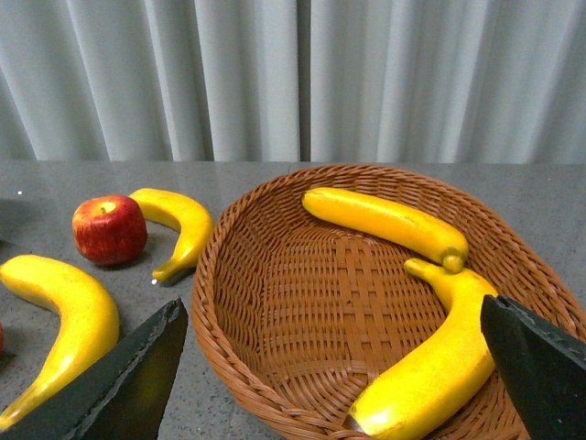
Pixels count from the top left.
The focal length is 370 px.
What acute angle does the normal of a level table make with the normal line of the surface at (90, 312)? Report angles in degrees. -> 13
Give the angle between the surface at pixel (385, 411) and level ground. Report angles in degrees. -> 7
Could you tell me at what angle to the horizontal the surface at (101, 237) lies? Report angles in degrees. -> 81
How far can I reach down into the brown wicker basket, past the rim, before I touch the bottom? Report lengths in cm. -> 5.9
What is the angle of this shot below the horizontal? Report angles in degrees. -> 30
